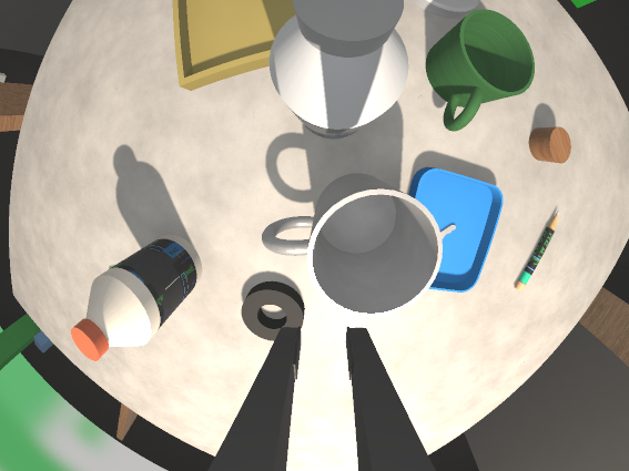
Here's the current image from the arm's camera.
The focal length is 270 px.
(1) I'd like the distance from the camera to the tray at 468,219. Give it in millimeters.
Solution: I'd estimate 247mm.
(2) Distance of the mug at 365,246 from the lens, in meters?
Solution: It's 0.260m away.
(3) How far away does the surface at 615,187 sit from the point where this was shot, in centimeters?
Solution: 22.0cm, roughly.
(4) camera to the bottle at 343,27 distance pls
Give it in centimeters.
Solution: The depth is 5.3cm.
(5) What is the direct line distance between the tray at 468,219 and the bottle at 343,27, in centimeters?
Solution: Looks like 25.0cm.
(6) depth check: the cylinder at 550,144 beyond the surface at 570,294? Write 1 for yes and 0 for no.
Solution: 0
